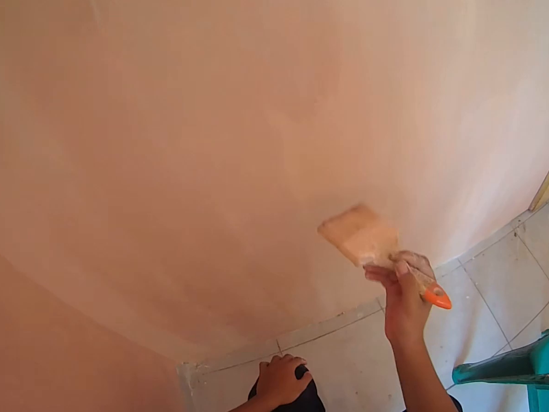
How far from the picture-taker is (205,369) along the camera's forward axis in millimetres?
888

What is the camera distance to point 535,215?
3.157 feet

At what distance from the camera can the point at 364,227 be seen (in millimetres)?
400

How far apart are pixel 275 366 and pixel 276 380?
0.047 metres

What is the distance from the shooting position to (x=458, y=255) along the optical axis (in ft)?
3.044

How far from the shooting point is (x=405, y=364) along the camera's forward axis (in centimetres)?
34.3

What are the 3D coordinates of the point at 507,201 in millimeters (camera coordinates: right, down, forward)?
(868, -24, 794)

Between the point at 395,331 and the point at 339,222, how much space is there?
183mm

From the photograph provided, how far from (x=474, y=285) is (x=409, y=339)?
0.821 meters

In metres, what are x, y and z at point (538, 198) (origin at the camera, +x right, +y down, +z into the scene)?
(1.249, -0.047, 0.898)

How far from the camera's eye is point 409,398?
0.351m

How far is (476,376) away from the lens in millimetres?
550

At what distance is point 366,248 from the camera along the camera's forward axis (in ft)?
1.224

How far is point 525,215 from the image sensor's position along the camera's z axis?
3.199 ft

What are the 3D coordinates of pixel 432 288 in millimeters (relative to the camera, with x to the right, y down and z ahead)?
(207, 107, 318)
